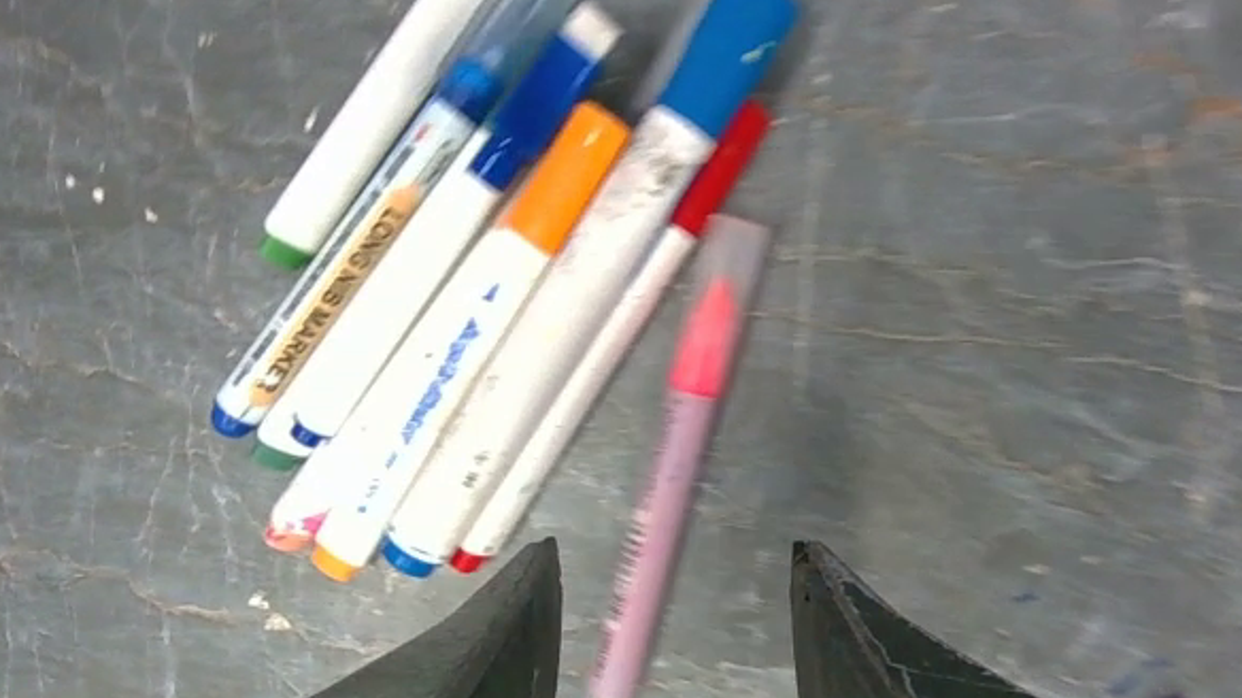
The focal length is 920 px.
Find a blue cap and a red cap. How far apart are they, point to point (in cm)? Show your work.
Blue cap: pixel (749, 15), depth ≈ 17.9 cm
Red cap: pixel (707, 192), depth ≈ 19.5 cm
Offset in the image plane ≈ 3.1 cm
Depth offset = 19.5 − 17.9 = 1.6 cm
Straight-line distance = √(offset in the image plane² + depth offset²) = √(3.1² + 1.6²) = 3.5 cm
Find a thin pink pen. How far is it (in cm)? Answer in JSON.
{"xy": [732, 256], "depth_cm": 20.5}
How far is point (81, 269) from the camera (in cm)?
21.9
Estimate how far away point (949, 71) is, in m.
0.20
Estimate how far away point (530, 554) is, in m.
0.14
